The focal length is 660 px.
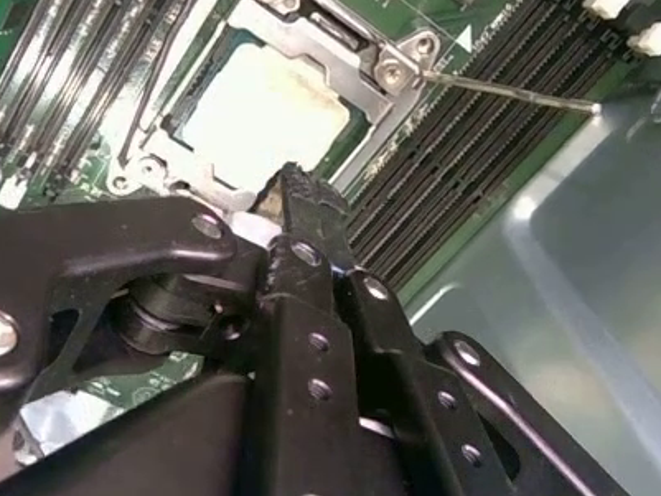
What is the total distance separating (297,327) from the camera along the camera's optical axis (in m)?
0.094

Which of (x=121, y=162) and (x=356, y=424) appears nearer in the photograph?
(x=356, y=424)

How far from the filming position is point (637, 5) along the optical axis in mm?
195

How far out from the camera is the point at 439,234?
9.63 inches

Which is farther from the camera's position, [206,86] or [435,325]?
[435,325]

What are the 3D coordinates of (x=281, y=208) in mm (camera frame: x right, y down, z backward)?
(-11, -9, -148)

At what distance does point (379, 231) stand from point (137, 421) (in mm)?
174

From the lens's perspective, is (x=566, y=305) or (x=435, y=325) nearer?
(x=566, y=305)

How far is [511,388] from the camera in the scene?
12.0cm

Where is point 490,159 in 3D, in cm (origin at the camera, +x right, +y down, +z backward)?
(5.3, -3.0, -22.9)

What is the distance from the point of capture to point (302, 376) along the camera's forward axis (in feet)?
0.274

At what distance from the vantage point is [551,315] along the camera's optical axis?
0.206 metres

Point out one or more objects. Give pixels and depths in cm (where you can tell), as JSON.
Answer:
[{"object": "thin wire locking lever", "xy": [518, 91]}, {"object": "silvery cpu cover", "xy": [343, 38], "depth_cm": 19.9}]

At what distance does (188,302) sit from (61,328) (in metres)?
0.023

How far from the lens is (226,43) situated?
0.195m

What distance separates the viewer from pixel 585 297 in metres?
0.199

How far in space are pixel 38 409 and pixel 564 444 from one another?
0.811ft

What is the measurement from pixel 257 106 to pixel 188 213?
99 mm
